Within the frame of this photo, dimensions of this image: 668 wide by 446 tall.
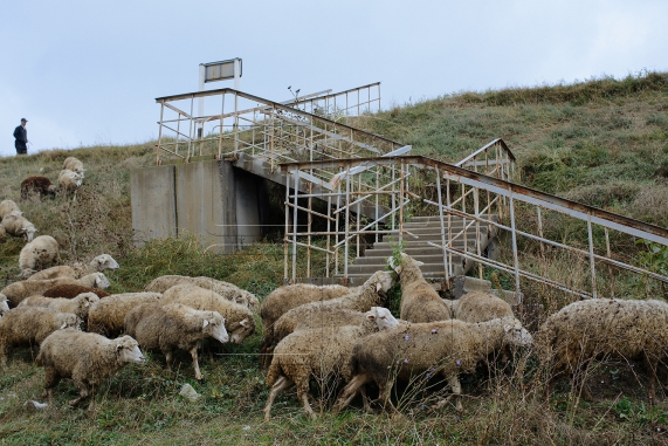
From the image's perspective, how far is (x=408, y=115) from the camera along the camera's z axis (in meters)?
26.7

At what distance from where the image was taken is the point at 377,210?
592 inches

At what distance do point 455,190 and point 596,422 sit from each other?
38.1 feet

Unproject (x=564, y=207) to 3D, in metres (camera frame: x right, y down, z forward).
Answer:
(3.04, -0.20, 9.95)

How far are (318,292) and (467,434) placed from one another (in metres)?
4.48

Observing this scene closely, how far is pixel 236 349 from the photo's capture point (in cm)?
1075

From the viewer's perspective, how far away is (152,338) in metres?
10.2

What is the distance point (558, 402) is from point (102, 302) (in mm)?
7188

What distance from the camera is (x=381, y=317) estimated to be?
28.9 feet

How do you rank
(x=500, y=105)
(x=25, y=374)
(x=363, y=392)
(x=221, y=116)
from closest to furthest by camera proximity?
1. (x=363, y=392)
2. (x=25, y=374)
3. (x=221, y=116)
4. (x=500, y=105)

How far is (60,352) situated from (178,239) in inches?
281

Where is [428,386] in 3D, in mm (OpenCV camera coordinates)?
(961, 1661, 7596)

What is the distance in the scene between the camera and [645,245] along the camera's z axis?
14280 millimetres

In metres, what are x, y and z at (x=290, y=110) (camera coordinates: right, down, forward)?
(-1.01, -2.62, 17.58)

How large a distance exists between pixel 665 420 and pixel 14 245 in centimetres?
1805

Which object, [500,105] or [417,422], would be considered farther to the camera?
[500,105]

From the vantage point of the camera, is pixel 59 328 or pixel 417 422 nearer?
pixel 417 422

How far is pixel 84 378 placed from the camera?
942 cm

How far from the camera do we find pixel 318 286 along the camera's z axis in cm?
1164

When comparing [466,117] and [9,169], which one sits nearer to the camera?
[466,117]

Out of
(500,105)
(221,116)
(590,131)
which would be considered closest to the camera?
(221,116)

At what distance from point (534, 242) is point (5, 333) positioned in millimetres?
9862

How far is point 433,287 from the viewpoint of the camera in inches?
433
